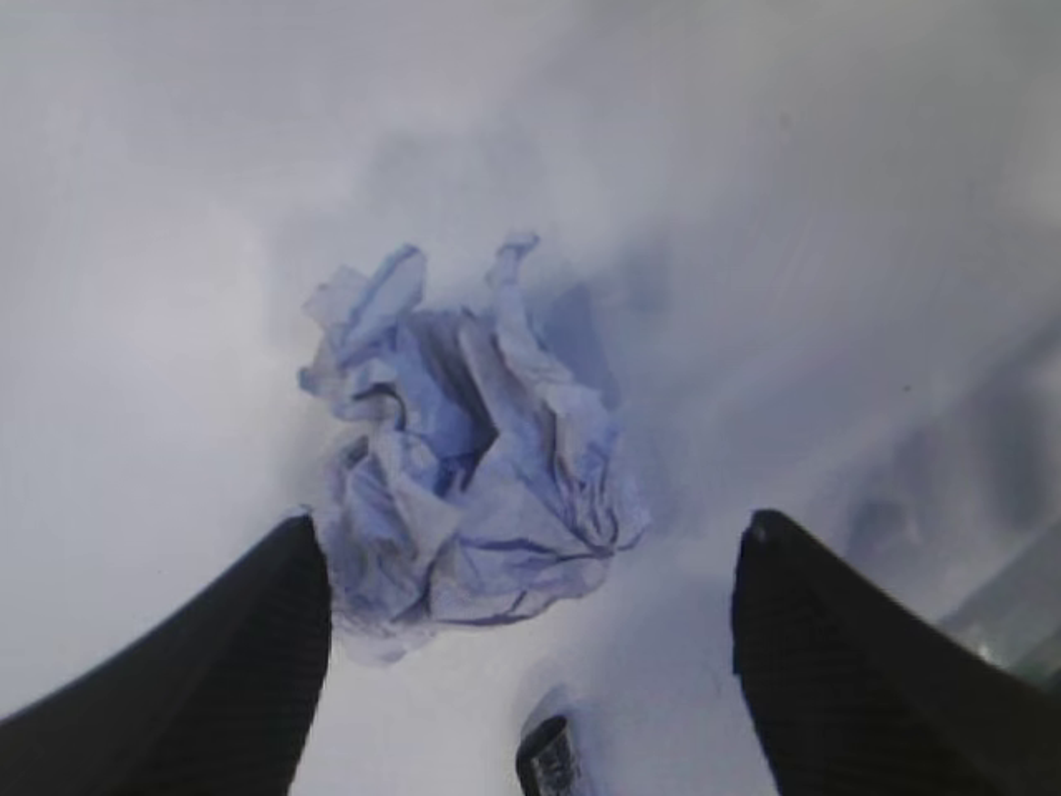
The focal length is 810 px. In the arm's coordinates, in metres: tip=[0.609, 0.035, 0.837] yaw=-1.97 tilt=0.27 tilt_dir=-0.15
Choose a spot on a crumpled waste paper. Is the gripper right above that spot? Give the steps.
Crumpled waste paper: at (466, 483)
Spot straight below the gripper: (527, 523)
Error right in the image ≈ -0.009 m
Error up in the image ≈ 0.007 m
Image right, in the arm's axes = (cos(yaw), sin(yaw)) = (cos(-1.97), sin(-1.97)) = (-0.389, -0.921)
Image up, in the arm's axes = (-sin(yaw), cos(yaw)) = (0.921, -0.389)
Move = error right × image right + error up × image up = -0.009 × (-0.389, -0.921) + 0.007 × (0.921, -0.389) = (0.010, 0.006) m
New position = tip + move = (0.609, 0.035) + (0.010, 0.006) = (0.619, 0.041) m
Distance to move = √(0.010² + 0.006²) = 0.012 m
Lined up (within 0.02 m)? 0.012 < 0.02, so yes
